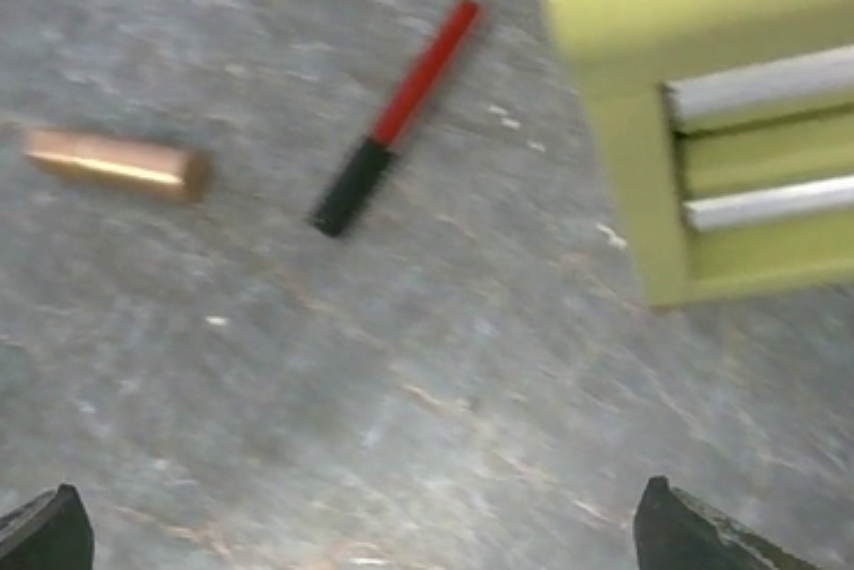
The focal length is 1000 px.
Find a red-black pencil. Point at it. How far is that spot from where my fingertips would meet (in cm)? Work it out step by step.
Where the fingertips would meet: pixel (360, 510), depth ≈ 15.0 cm
Red-black pencil: pixel (365, 165), depth ≈ 36.5 cm
Ahead = object depth - fingertip depth = 36.5 - 15.0 = 21.5 cm
Right of the fingertips ≈ 0.0 cm
Down from the fingertips ≈ -10.2 cm
Total distance = sqrt(ahead^2 + right^2 + down^2) = sqrt(21.5^2 + 0.0^2 + (-10.2)^2) = 23.8 cm
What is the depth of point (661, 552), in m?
0.14
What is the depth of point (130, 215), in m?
0.41
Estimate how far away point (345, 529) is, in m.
0.35
